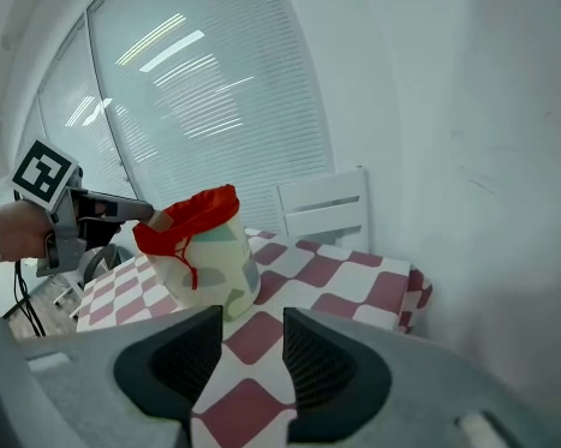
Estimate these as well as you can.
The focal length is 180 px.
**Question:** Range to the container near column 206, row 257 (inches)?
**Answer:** 9.0

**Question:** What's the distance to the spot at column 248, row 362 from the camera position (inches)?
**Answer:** 8.4

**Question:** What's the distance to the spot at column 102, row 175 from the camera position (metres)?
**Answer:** 0.868

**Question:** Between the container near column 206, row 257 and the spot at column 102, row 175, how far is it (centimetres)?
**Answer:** 133.3

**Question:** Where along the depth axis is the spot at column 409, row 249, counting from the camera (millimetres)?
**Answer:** 750

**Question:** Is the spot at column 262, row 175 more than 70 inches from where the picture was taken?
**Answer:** No.

